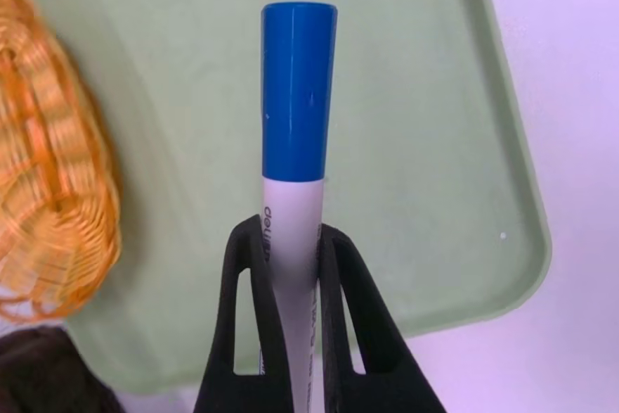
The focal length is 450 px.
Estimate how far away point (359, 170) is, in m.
0.218
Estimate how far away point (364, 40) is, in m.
0.199
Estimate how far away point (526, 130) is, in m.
0.197
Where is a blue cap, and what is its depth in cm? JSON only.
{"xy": [297, 22], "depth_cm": 9.5}
